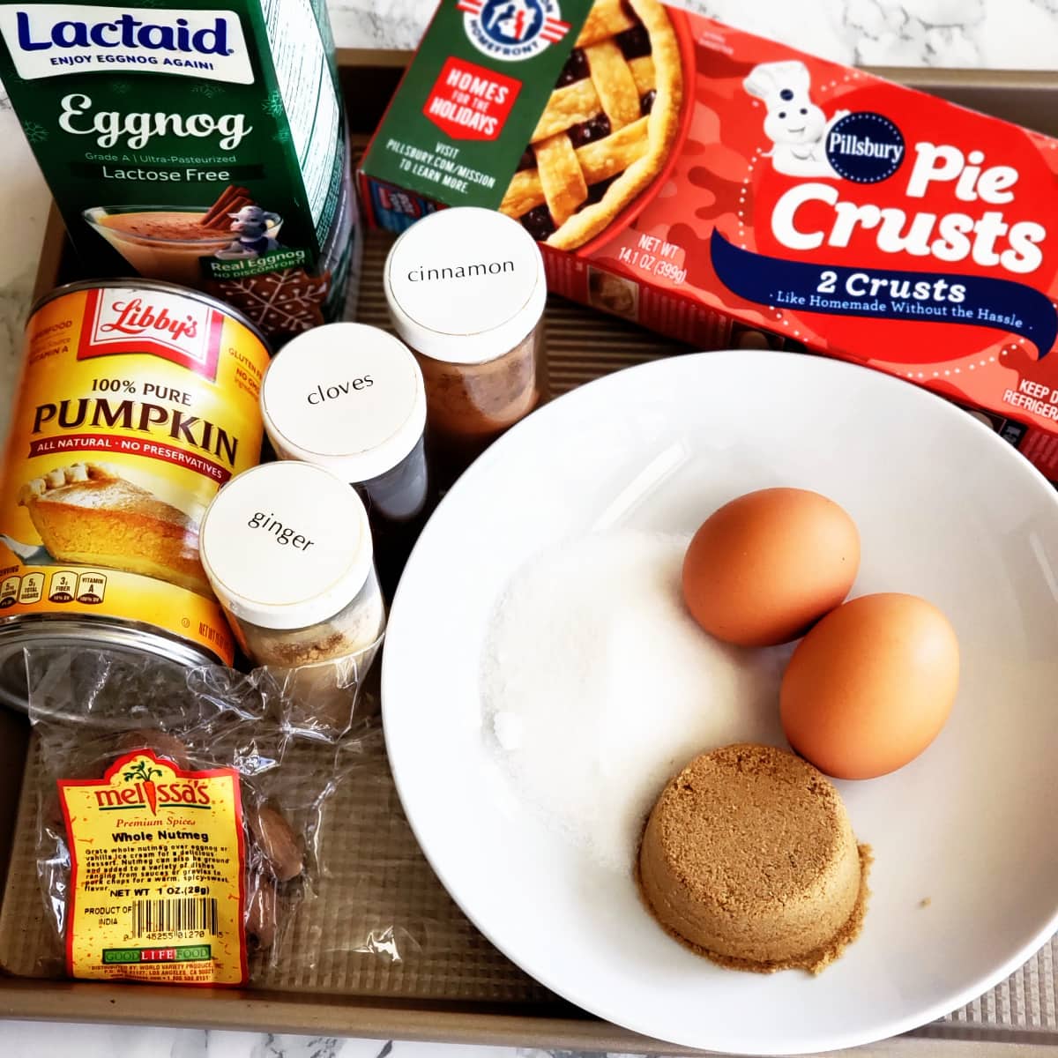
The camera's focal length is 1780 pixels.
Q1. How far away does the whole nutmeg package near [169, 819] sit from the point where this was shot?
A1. ~50.8 centimeters

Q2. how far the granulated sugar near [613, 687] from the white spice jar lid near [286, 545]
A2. ~10.8 centimeters

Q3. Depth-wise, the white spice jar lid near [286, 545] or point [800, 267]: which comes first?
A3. the white spice jar lid near [286, 545]

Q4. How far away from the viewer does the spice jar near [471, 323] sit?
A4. ~51.1 centimeters

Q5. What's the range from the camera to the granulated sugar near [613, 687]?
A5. ~52.6 centimeters

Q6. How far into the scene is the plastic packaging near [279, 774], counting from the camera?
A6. ~53.2 centimeters

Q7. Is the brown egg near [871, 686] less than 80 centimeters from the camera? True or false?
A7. true

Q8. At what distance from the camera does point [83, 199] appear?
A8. ~53.3 centimeters

